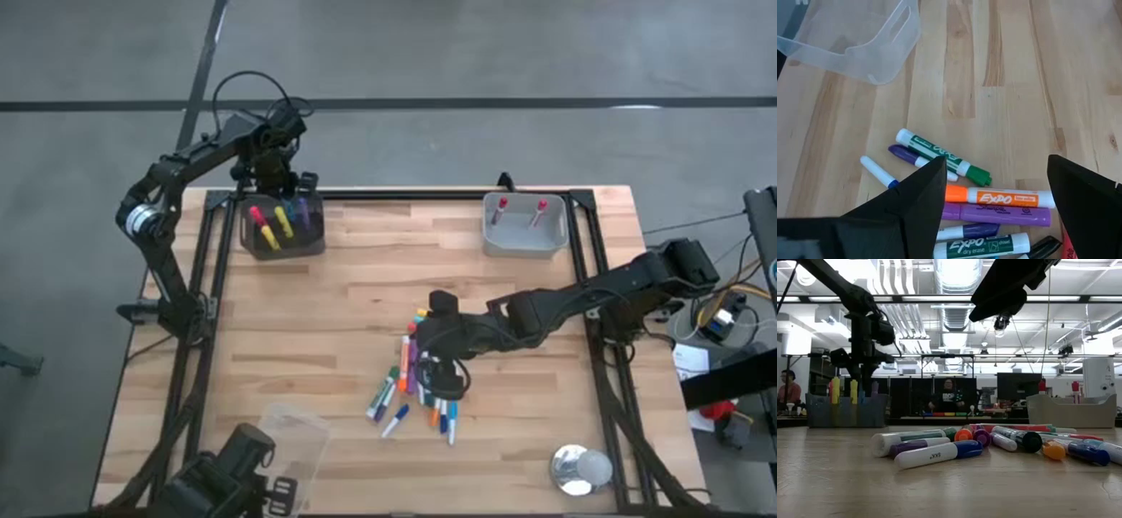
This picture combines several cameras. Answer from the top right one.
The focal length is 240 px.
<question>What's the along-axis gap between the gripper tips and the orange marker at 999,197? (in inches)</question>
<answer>4.2 inches</answer>
